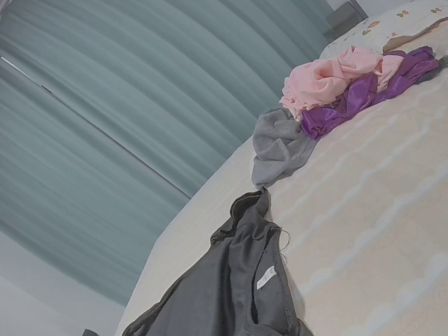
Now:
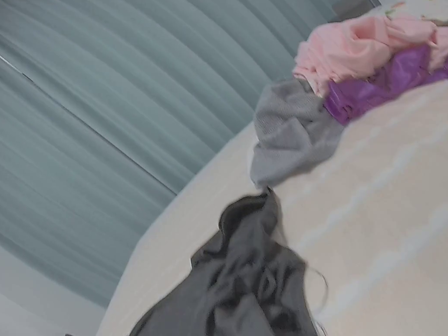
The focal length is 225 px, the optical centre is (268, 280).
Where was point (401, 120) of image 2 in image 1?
[349, 136]
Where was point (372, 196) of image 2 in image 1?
[319, 187]
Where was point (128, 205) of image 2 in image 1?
[145, 207]
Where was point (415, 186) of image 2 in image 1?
[341, 179]
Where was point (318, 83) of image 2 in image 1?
[296, 111]
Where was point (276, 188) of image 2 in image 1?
[268, 187]
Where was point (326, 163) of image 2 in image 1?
[300, 169]
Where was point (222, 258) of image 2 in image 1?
[232, 235]
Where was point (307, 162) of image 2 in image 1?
[288, 169]
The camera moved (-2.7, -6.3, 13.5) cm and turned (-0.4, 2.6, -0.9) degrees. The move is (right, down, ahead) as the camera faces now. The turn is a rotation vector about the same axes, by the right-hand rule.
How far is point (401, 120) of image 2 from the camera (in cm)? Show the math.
Same point in image 1: (349, 136)
Lens distortion: too large to triangulate
Depth ≈ 20.1 cm
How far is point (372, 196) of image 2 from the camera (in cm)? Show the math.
Same point in image 1: (319, 187)
Lens distortion: too large to triangulate
Depth ≈ 17.6 cm
